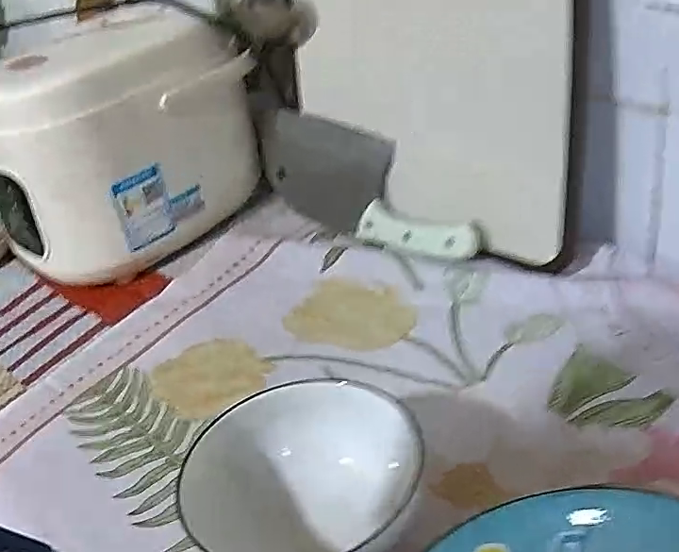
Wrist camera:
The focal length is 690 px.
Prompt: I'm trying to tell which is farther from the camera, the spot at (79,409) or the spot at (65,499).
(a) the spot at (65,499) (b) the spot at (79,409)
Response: (b)

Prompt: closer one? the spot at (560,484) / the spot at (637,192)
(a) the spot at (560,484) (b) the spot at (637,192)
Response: (a)

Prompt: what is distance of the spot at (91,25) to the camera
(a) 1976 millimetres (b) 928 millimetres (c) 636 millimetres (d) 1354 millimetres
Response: (c)

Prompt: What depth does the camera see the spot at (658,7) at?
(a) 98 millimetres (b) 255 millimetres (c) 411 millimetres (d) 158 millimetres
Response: (c)

